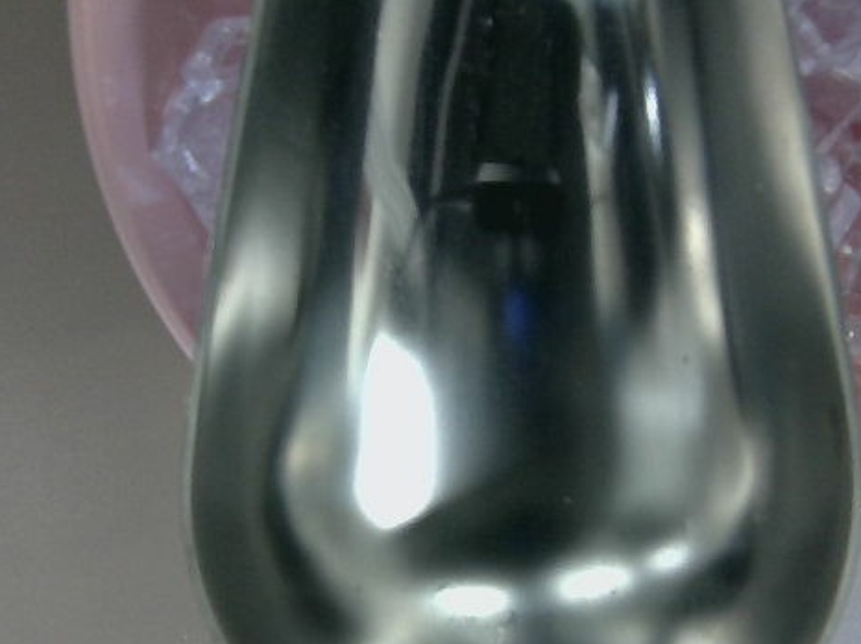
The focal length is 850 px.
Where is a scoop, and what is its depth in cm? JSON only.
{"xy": [525, 499], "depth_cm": 13.1}
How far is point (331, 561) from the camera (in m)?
0.13
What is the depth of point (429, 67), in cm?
12.8
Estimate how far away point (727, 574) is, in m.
0.13
